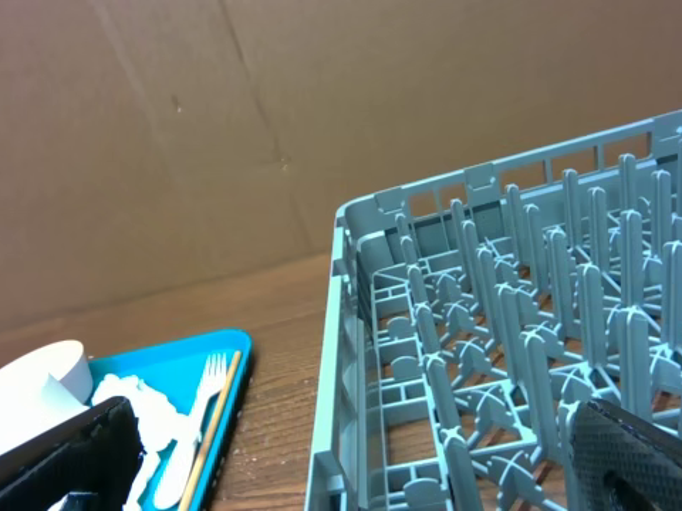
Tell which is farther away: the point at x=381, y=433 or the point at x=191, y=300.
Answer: the point at x=191, y=300
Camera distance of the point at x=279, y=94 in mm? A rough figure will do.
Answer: about 561 mm
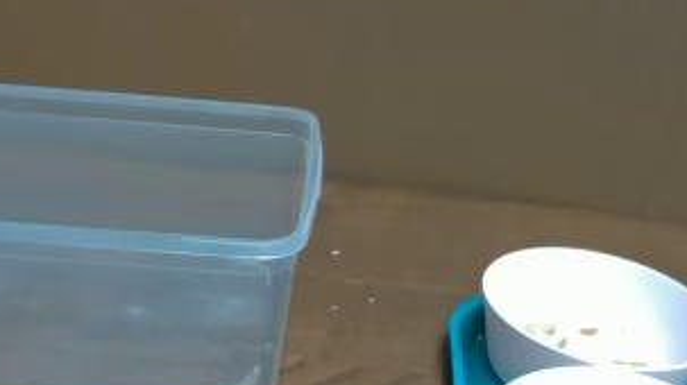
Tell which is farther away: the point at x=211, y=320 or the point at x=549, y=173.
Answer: the point at x=549, y=173
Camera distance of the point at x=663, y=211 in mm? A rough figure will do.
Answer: about 616 mm
